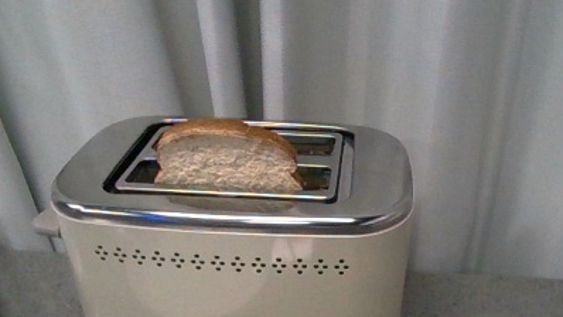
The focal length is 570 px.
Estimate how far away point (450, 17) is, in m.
0.468
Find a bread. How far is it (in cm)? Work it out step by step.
Pixel: (228, 154)
Opposite edges: (156, 151), (294, 159)
Size in the image = sqrt((294 - 156)^2 + (159 - 151)^2) = 138 px
True size: about 9.1 cm
Depth = focal length * true size / size in the image = 570 * 9.1 / 138 = 37.6 cm
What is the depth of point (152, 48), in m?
0.497
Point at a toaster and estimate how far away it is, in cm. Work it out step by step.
Pixel: (221, 296)
Opposite edges: (69, 253), (405, 267)
Size in the image = sqrt((405 - 69)^2 + (267 - 253)^2) = 336 px
True size: about 23.0 cm
Depth = focal length * true size / size in the image = 570 * 23.0 / 336 = 39.0 cm
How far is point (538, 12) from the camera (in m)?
0.489
